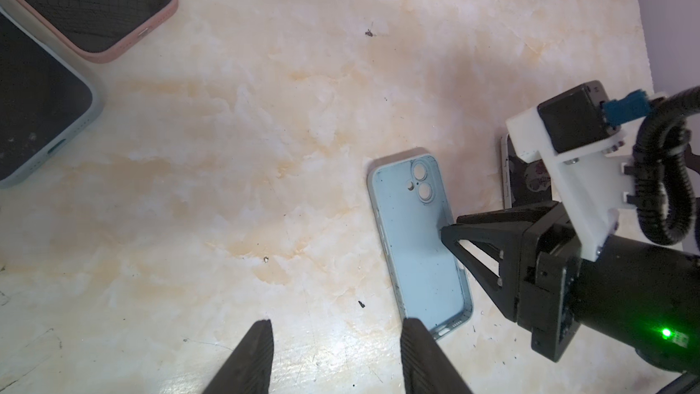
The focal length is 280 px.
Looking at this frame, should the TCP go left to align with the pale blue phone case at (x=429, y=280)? no
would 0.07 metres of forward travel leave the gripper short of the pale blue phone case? yes
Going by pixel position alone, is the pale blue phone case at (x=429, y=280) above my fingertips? yes
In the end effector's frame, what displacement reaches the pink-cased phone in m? 0.143 to the left, 0.072 up, 0.124 forward
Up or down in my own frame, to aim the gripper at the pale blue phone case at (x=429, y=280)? down
